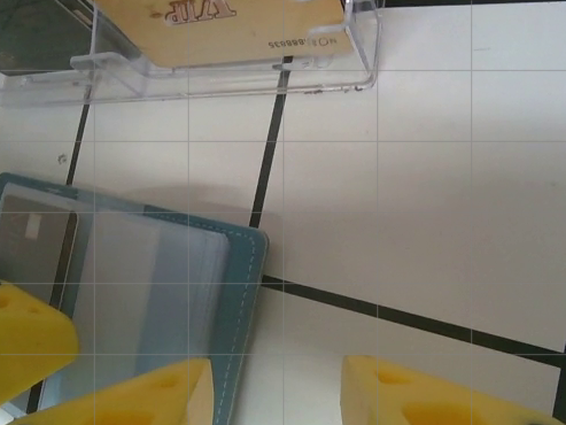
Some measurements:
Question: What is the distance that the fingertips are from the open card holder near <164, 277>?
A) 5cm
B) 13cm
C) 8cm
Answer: C)

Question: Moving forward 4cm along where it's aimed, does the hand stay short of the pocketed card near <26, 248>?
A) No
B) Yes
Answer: B)

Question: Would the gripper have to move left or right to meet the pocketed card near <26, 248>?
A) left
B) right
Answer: A)

